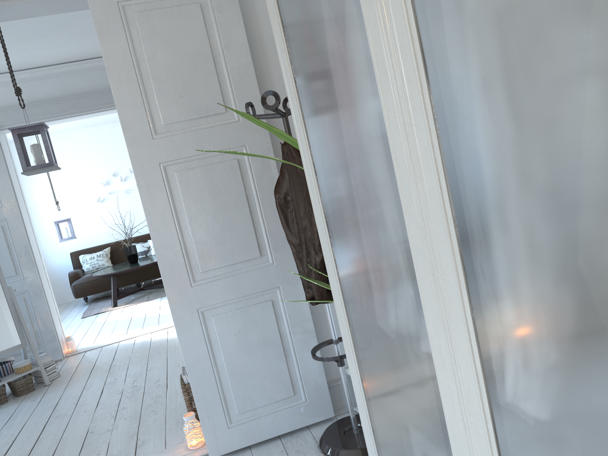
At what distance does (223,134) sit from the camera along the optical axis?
8.27ft

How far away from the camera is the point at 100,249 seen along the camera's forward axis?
8878 millimetres

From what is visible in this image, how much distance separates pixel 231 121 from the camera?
253cm

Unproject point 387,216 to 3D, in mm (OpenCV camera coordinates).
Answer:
(505, -129, 3190)

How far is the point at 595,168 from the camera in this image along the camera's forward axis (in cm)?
245

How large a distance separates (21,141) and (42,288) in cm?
211

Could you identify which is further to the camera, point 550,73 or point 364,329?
point 364,329

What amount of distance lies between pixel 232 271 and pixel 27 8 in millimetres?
1544

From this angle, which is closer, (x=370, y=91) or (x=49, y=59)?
(x=370, y=91)

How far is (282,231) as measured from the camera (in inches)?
103

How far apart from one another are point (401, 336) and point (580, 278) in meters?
1.04

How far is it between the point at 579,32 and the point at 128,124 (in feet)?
6.99

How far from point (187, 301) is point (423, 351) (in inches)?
53.2

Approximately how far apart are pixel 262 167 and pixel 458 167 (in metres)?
1.09

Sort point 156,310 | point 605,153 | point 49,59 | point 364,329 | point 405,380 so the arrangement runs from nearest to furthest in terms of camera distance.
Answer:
point 605,153 → point 405,380 → point 364,329 → point 49,59 → point 156,310

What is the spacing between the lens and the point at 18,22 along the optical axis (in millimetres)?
3855

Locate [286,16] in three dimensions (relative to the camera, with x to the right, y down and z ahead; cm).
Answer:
(-12, -146, 349)

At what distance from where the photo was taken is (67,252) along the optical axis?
899 cm

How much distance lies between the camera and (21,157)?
360 centimetres

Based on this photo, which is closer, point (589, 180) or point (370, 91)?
point (589, 180)

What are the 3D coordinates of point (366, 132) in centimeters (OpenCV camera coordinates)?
(38, -65, 325)

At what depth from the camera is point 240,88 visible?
253 centimetres

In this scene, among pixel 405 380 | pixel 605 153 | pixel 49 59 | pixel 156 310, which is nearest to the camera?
pixel 605 153
